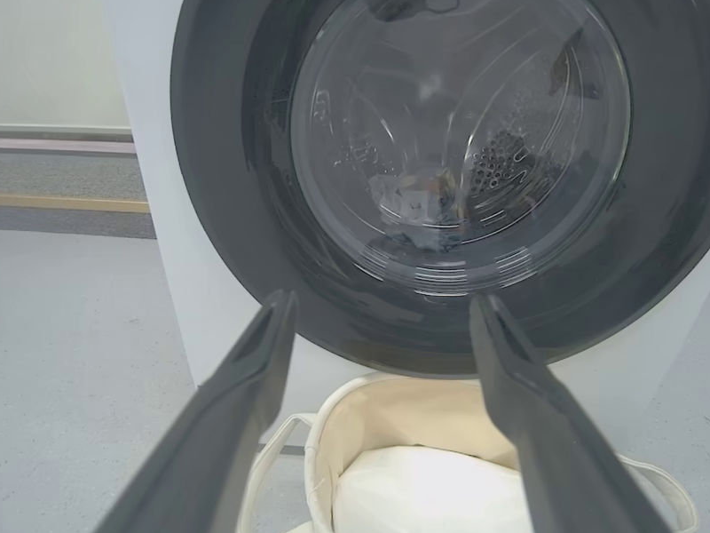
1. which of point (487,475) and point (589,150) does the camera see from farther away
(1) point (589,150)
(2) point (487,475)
2
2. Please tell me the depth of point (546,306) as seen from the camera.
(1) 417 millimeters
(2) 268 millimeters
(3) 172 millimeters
1
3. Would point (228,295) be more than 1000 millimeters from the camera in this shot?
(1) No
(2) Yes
1
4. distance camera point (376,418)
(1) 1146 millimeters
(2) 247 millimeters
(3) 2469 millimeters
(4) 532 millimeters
4
